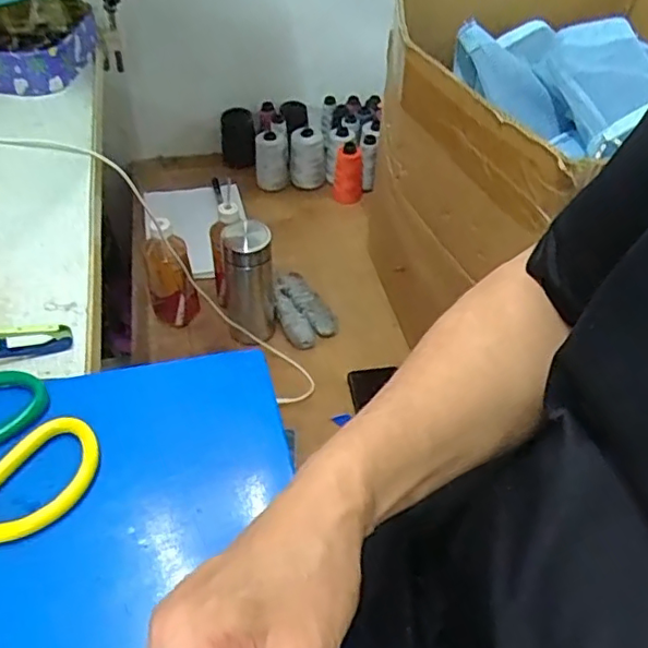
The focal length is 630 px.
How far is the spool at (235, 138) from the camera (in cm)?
129.1
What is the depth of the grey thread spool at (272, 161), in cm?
121.2
